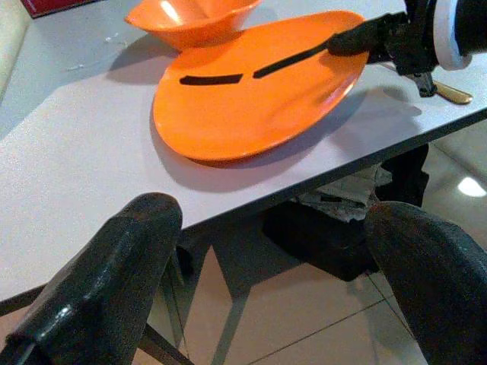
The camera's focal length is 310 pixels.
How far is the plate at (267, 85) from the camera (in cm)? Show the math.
True span ≈ 21.0 cm
Endpoints: (155, 123), (367, 53)
Span in pixels = √((367 − 155)² + (123 − 53)²) = 223 px
Distance from the camera = focal length × true span / span in pixels = 310 × 21.0 / 223 = 29.2 cm
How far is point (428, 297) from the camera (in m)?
0.071
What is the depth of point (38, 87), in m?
0.444
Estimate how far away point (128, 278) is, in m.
0.066
